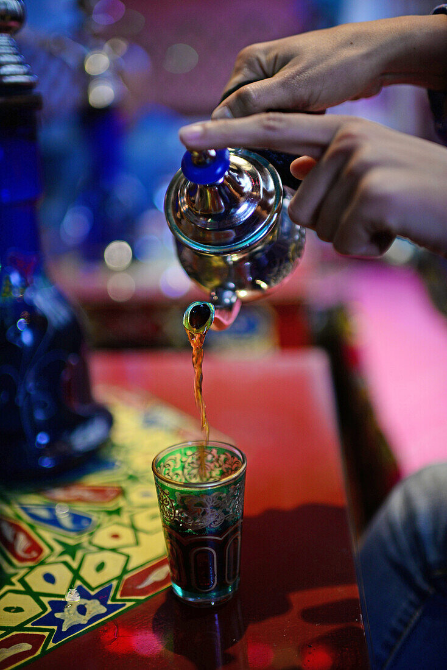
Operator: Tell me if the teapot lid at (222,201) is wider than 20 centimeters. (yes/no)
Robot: no
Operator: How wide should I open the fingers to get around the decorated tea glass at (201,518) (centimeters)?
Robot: Roughly 4.9 centimeters.
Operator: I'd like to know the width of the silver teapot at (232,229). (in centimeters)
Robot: Roughly 11.0 centimeters.
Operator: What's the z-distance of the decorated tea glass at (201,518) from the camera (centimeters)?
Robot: I'd say 51.6 centimeters.
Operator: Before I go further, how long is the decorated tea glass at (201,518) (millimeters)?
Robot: It's about 100 millimeters long.
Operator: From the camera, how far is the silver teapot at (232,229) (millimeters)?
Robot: Roughly 546 millimeters.
